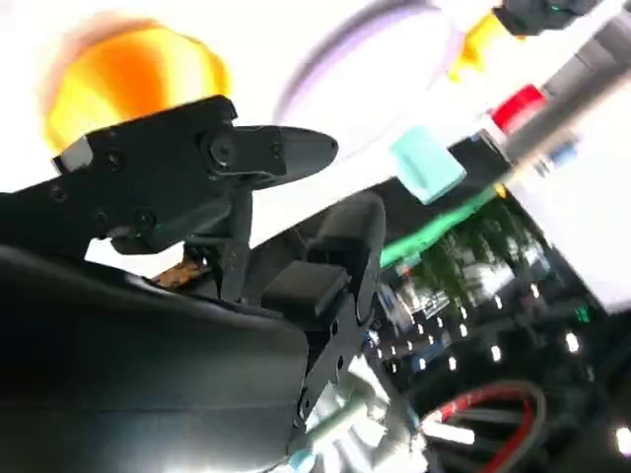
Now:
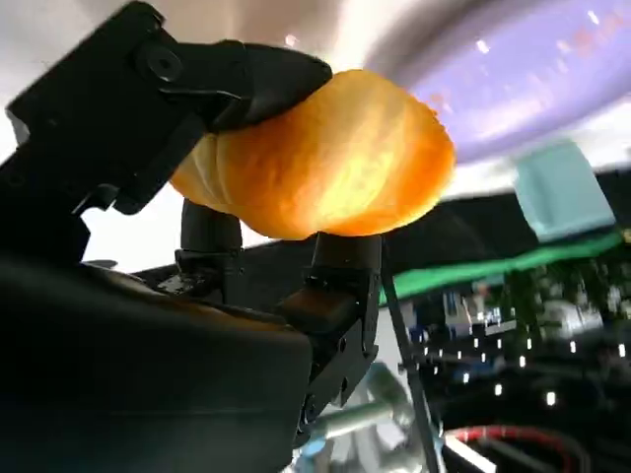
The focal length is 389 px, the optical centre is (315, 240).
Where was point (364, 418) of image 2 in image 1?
[342, 422]
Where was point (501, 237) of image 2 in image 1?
[403, 219]
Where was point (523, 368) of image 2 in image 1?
[465, 336]
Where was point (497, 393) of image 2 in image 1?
[452, 368]
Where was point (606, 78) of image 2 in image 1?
[417, 77]
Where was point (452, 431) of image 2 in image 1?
[427, 416]
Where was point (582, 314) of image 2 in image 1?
[494, 270]
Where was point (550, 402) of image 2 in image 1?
[497, 357]
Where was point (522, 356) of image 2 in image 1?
[461, 325]
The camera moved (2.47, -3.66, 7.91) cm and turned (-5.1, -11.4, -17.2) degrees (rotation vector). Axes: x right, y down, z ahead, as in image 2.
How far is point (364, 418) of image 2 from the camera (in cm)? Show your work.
Same point in image 1: (342, 422)
Lens distortion: small
With the camera's turn undone = (342, 422) rotated by (5.1, 11.4, 17.2) degrees = (368, 396)
Parallax in y = 396 - 418 = -22 px
Pixels from centre = 396 - 240 = 156 px
Depth = (focal length × move down - pixels from centre × move ahead) / parallax = (389 × (-3.66) - 156 × 7.91) / (-22) = (-1423.74 - 1233.96) / (-22) = -2657.7 / (-22) = 120.8 cm
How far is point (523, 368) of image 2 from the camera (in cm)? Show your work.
Same point in image 1: (465, 336)
Lens distortion: small
With the camera's turn undone = (465, 336) rotated by (5.1, 11.4, 17.2) degrees = (522, 362)
Parallax in y = 362 - 368 = -6 px, too small to triangulate
Depth ≈ 380.4 cm
